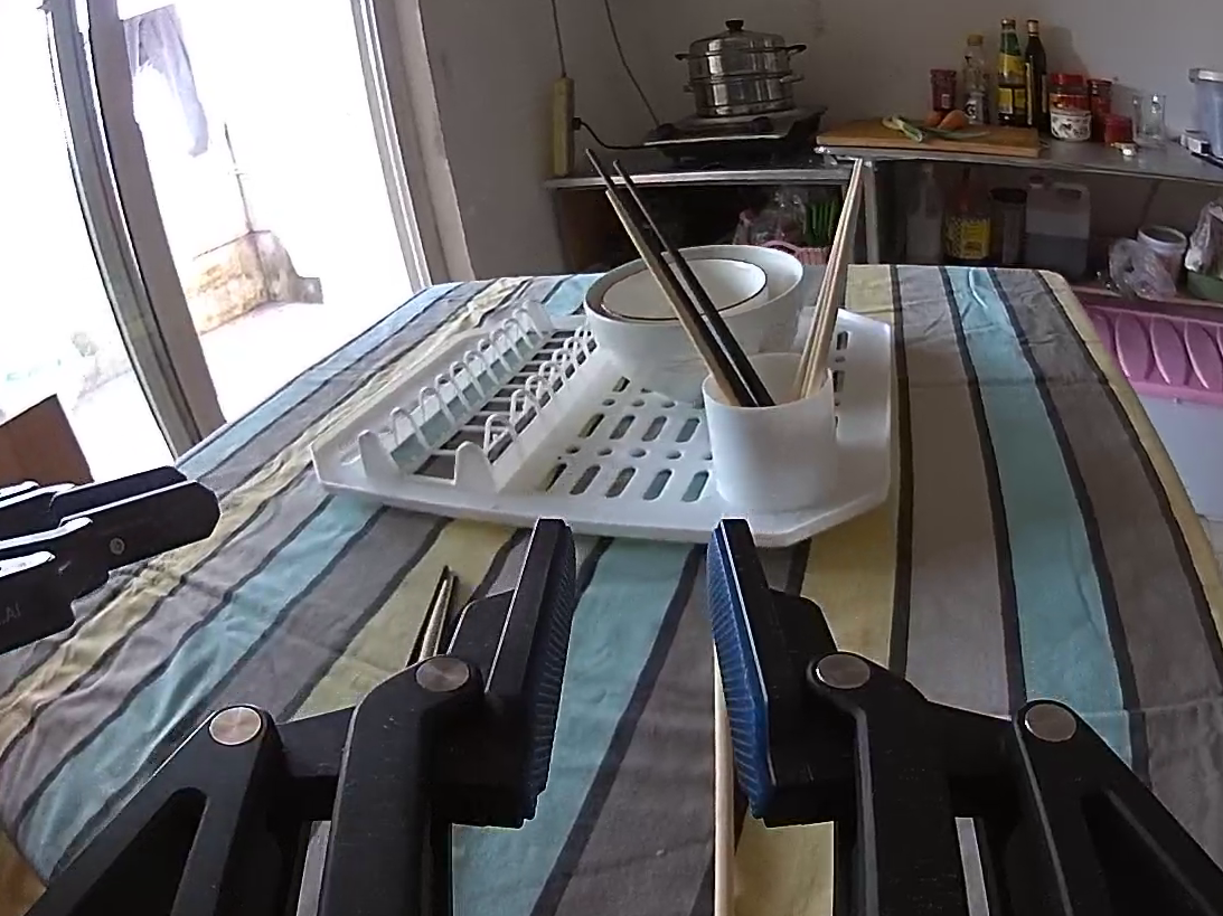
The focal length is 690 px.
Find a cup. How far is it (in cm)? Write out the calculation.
Position in the image: (773, 454)
Edge pixels: (708, 437), (836, 428)
Size in the image = √((836 − 708)² + (437 − 428)²) = 128 px
True size ≈ 6.4 cm
Depth = focal length × true size / size in the image = 690 × 6.4 / 128 = 34.5 cm
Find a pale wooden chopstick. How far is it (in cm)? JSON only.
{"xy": [829, 298], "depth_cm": 35.5}
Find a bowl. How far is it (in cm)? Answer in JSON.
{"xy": [655, 352], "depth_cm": 43.0}
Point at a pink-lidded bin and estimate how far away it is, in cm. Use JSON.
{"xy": [1209, 388], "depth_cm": 97.5}
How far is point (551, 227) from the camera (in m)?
1.618
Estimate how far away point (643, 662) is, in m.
0.279
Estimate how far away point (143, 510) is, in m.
0.163
